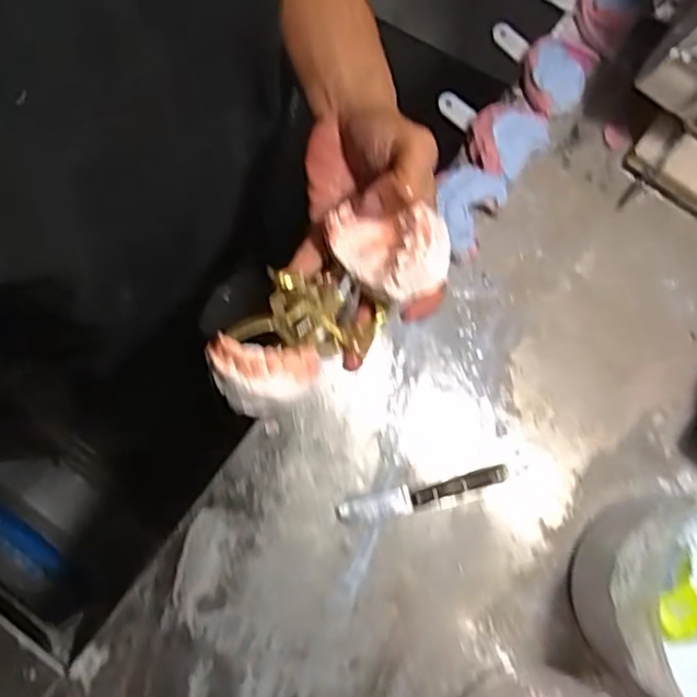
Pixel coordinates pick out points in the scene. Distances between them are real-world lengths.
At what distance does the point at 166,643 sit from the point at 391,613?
17.6cm

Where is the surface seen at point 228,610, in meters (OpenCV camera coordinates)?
(-0.094, 0.205, 0.532)

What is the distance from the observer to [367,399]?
57.5 centimetres

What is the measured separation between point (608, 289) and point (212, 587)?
1.372 feet

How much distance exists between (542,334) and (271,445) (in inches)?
9.82

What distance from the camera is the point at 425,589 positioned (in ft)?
1.800

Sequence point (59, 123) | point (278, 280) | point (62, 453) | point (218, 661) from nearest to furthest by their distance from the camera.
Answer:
point (59, 123)
point (278, 280)
point (218, 661)
point (62, 453)

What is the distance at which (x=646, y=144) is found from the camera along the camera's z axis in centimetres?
60.3

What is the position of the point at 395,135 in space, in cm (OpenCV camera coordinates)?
(2.7, -12.4, 39.5)

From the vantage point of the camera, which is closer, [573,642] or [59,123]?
[59,123]

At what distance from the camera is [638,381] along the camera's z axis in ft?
1.941

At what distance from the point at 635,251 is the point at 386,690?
423 mm

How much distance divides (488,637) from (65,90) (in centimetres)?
48.1

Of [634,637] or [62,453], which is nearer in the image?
[634,637]

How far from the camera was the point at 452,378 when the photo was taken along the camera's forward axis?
1.902ft

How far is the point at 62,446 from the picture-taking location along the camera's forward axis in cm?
134.6

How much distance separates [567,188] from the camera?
619mm

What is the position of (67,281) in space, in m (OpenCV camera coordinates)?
(-0.162, -0.038, 0.386)

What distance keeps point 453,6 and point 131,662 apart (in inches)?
67.28

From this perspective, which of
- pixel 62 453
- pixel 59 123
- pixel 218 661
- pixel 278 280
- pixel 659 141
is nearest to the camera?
pixel 59 123

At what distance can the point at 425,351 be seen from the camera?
0.583 meters

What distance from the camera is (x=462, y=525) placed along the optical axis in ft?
1.835

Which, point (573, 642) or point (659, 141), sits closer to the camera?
point (573, 642)
